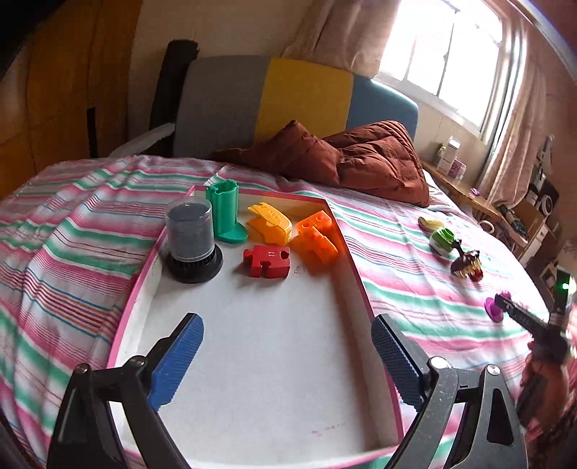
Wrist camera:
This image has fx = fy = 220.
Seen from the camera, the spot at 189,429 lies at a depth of 10 centimetres.
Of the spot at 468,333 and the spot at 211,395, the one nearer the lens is the spot at 211,395.
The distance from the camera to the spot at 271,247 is 23 centimetres.
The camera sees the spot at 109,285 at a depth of 17 centimetres.
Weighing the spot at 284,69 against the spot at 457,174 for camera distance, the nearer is the spot at 284,69.
